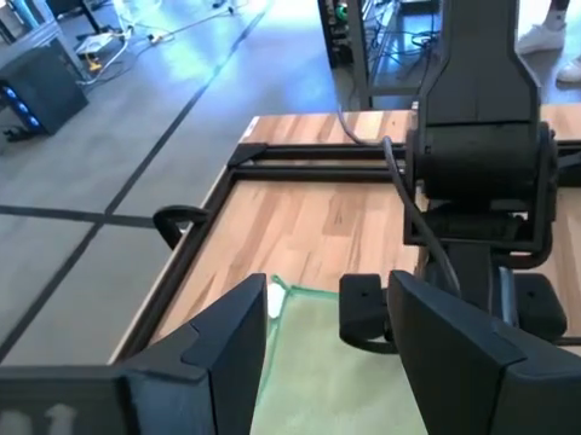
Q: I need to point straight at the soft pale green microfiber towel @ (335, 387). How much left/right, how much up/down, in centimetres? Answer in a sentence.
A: To face the soft pale green microfiber towel head-on, the hand should translate 3.8 centimeters to the right and 25.3 centimeters down.
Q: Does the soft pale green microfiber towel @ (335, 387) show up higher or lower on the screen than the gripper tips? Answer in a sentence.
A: The soft pale green microfiber towel @ (335, 387) is lower in the image.
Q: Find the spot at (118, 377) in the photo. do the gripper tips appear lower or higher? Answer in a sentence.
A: The gripper tips are higher in the photo.
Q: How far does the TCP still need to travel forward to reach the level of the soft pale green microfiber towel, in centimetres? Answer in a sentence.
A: The soft pale green microfiber towel lies ahead of the gripper tips, along the gripper axis, by 23.4 centimeters.
